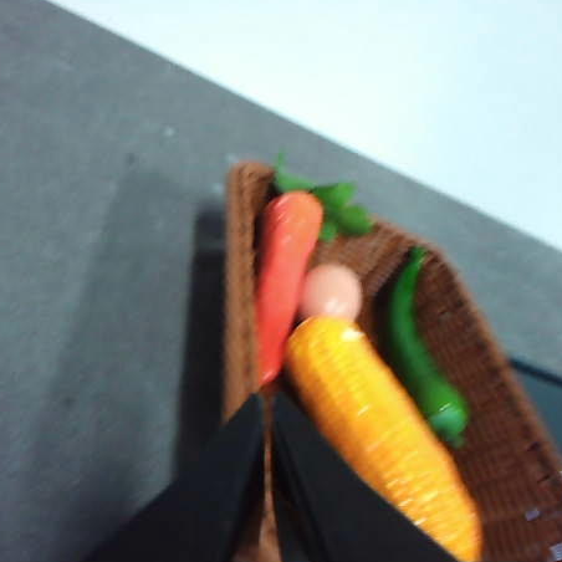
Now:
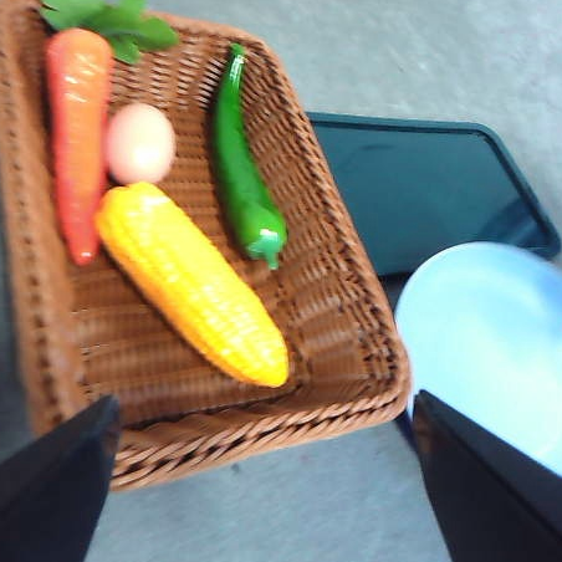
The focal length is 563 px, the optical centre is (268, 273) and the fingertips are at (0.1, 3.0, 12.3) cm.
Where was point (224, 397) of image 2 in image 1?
out of view
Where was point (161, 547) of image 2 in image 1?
out of view
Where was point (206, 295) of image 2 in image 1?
[398, 437]
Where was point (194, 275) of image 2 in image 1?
[387, 412]
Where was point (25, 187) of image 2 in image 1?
[247, 283]
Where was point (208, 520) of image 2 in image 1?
out of view
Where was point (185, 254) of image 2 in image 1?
[379, 389]
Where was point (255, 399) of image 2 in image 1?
out of view
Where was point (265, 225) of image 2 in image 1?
[445, 402]
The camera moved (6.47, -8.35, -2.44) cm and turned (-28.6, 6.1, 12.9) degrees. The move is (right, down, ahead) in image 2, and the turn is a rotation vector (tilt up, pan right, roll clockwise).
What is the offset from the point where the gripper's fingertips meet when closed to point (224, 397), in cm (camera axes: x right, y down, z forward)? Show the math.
In image 1: out of view, so can't triangulate
Estimated depth ≈ 31.9 cm
Right of the camera = (x − centre x) × depth ÷ focal length = (224 − 268) × 31.9 ÷ 563 = -2.5 cm
Down from the camera = (y − centre y) × depth ÷ focal length = (397 − 273) × 31.9 ÷ 563 = 7.0 cm
From the fingertips = (right, down, depth) − fingertips = (-2.5, 7.0, 31.9) − (0.1, 3.0, 12.3) = (-2.6, 4.0, 19.6) cm
Would closing now pinch that exact spot? no
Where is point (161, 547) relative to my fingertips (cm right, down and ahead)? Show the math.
In image 1: out of view, so can't triangulate
Estimated depth ≈ 27.9 cm
Right of the camera = (x − centre x) × depth ÷ focal length = (161 − 268) × 27.9 ÷ 563 = -5.3 cm
Down from the camera = (y − centre y) × depth ÷ focal length = (547 − 273) × 27.9 ÷ 563 = 13.6 cm
From the fingertips = (right, down, depth) − fingertips = (-5.3, 13.6, 27.9) − (0.1, 3.0, 12.3) = (-5.4, 10.6, 15.6) cm
Would closing now pinch that exact spot? no
